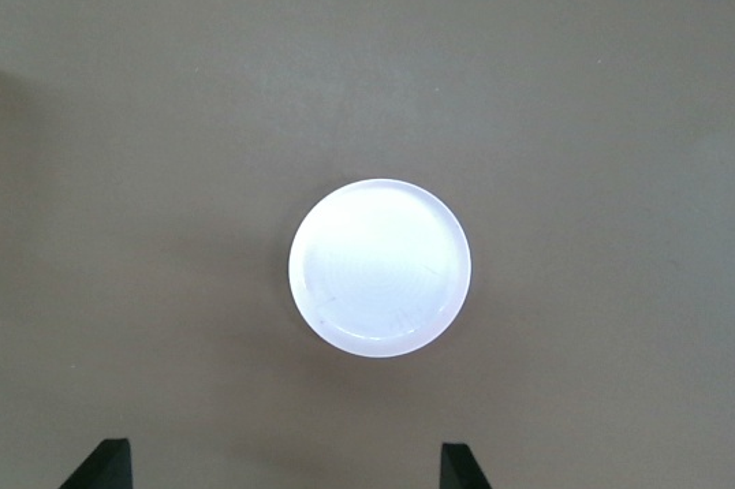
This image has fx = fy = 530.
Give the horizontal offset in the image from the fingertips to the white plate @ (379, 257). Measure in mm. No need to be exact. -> right by 70
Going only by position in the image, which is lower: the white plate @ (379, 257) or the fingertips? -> the fingertips
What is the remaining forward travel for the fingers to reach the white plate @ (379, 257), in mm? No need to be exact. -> 391
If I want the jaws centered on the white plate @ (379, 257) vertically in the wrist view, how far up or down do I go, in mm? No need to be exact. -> up by 20
